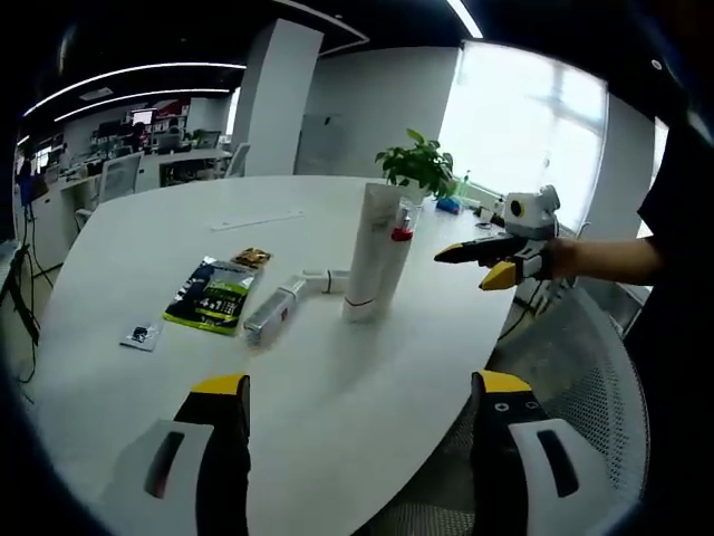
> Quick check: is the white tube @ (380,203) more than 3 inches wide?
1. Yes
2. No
2. No
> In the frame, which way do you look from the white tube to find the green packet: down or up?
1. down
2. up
1. down
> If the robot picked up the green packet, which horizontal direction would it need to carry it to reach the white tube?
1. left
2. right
2. right
